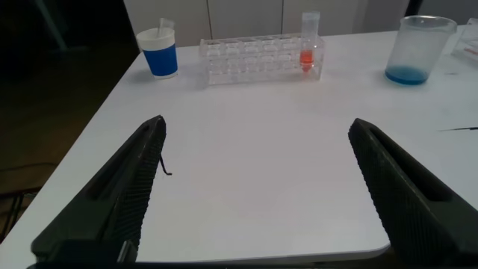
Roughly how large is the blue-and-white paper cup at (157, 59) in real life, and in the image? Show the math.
Actual size ≈ 11.0 cm
Edges: (154, 28), (159, 78)
Apparent size = √((159 - 154)² + (78 - 28)²) = 50 px
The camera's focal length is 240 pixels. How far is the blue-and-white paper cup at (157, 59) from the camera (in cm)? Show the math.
Distance from the camera = focal length · actual size / apparent size = 240 · 11.0 / 50 = 52.8 cm
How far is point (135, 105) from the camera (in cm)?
45.8
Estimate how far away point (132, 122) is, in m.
0.418
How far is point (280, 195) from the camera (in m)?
0.287
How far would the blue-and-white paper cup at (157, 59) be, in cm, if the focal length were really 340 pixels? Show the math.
Distance from the camera = focal length · actual size / apparent size = 340 · 11.0 / 50 = 74.8 cm
